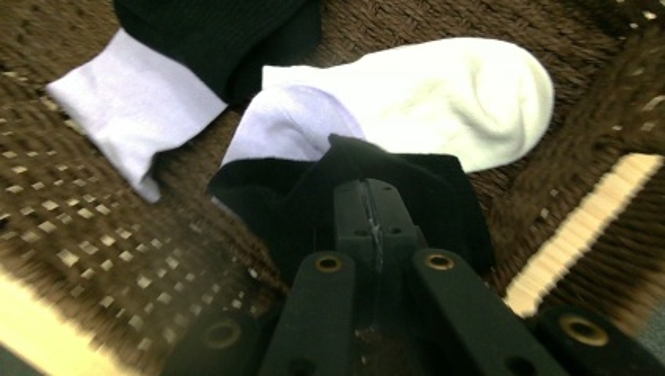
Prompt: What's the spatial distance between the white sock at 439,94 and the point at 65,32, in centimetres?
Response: About 24.0 centimetres.

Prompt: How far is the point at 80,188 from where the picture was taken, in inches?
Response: About 6.7 inches.

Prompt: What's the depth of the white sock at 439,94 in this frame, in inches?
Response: About 7.7 inches.

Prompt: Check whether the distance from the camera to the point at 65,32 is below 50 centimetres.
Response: Yep.

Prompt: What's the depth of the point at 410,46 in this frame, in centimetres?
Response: About 20.3 centimetres.

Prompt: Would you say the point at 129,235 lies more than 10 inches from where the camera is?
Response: Nope.

